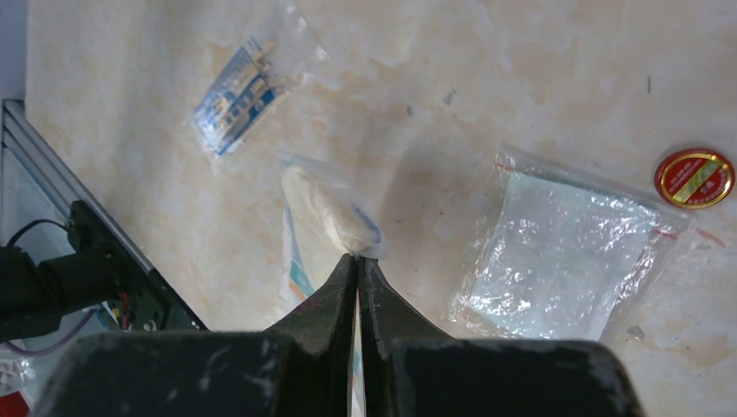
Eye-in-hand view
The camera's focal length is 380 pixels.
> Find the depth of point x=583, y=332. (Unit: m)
The camera is 0.198 m from point x=583, y=332.
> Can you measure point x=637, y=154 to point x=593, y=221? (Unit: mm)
Just about 37 mm.
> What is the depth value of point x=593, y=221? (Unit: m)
0.185 m from the camera.
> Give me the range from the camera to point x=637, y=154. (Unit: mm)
171 mm.
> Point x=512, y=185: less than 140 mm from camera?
No.
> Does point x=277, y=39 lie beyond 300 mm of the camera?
No.
